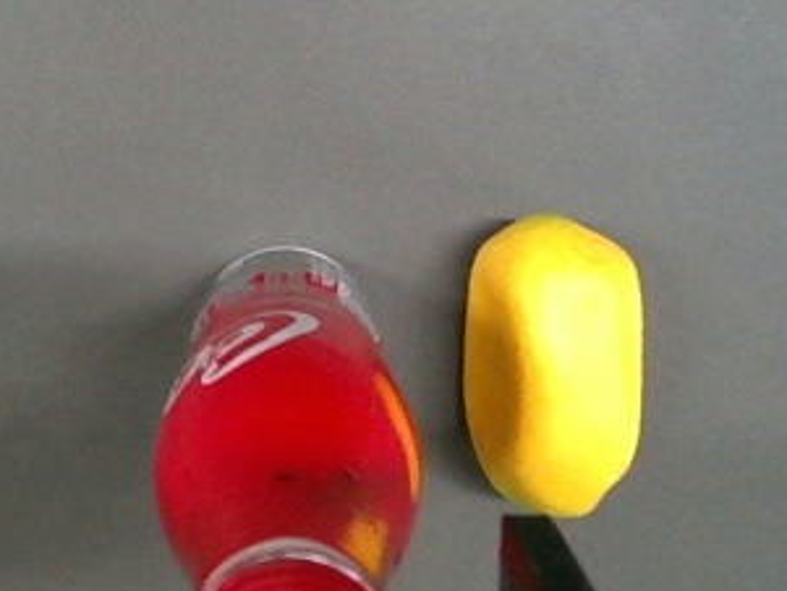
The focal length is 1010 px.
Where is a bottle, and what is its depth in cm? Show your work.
Pixel: (286, 448)
Edge pixels: (166, 530), (411, 530)
Size in pixels = 411 - 166 = 245 px
True size ≈ 4.2 cm
Distance = focal length · true size / size in pixels = 1010 · 4.2 / 245 = 17.3 cm
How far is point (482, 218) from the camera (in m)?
0.297
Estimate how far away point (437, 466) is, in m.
0.305
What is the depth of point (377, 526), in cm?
15.9
